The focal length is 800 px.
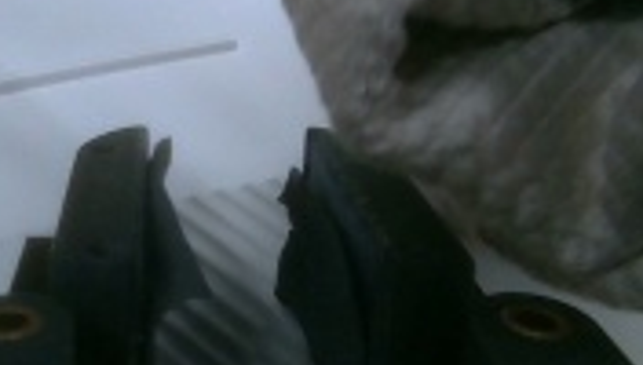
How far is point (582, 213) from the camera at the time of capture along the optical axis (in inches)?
2.79

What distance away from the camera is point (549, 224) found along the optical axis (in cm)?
6.9

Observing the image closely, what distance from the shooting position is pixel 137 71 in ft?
0.486

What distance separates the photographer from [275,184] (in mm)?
129

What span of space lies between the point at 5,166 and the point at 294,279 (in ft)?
0.177

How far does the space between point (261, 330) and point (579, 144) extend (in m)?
0.062

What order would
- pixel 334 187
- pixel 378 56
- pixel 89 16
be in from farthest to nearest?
pixel 89 16, pixel 334 187, pixel 378 56

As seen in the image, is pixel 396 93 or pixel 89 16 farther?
pixel 89 16

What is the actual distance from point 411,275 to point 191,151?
5.8cm

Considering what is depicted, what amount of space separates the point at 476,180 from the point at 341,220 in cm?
4.2

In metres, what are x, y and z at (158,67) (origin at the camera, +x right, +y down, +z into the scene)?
(-0.031, -0.022, 0.150)

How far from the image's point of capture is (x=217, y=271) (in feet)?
0.382

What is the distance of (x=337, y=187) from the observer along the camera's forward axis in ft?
0.353

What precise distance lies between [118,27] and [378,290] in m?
0.090

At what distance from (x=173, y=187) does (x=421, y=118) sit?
75 mm

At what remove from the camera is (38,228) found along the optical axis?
0.121m

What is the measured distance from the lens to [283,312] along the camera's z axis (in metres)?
0.115

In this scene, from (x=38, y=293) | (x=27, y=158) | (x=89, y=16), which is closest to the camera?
(x=38, y=293)

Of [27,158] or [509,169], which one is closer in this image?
[509,169]

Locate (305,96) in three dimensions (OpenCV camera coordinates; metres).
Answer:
(-0.004, -0.016, 0.150)

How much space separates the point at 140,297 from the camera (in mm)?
89

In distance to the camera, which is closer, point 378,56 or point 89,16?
point 378,56

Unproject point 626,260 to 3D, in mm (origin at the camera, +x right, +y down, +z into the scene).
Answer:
(27, 7, 79)
